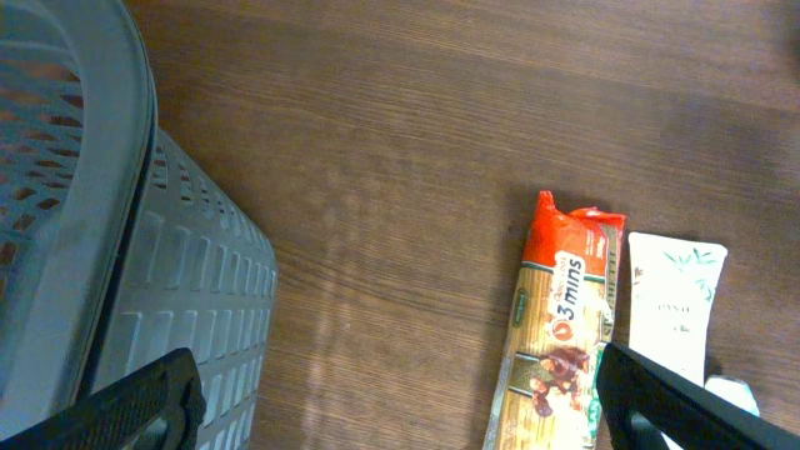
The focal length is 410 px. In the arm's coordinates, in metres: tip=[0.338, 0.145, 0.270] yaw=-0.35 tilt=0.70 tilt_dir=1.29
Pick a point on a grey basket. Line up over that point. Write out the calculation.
Grey basket: at (75, 250)
Going straight down, the gripper lands at: (417, 337)
Offset right in the picture ≈ -0.092 m
Offset up in the picture ≈ 0.030 m
Picture right, in the arm's axes = (cos(yaw), sin(yaw)) = (cos(-0.35), sin(-0.35)) = (0.939, -0.343)
Picture up, in the arm's axes = (-sin(yaw), cos(yaw)) = (0.343, 0.939)
Move = offset right × picture right + offset up × picture up = -0.092 × (0.939, -0.343) + 0.030 × (0.343, 0.939) = (-0.076, 0.060) m
Target = tip + move = (0.338, 0.145) + (-0.076, 0.060) = (0.262, 0.205) m
Distance to move = √((-0.076)² + 0.060²) = 0.097 m
Lined up to begin with (within 0.02 m)? 0.097 ≥ 0.02, so no
